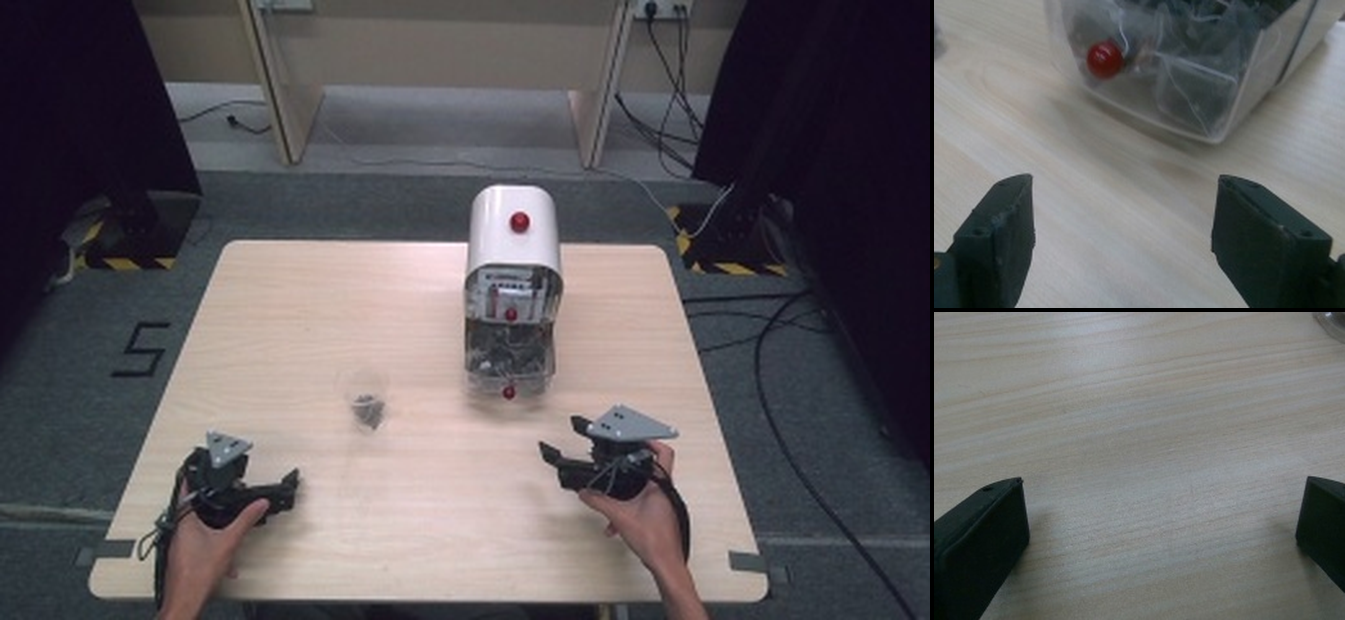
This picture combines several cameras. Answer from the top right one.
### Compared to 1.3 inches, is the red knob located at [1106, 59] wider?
Nope

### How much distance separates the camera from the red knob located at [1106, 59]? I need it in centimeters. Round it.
16

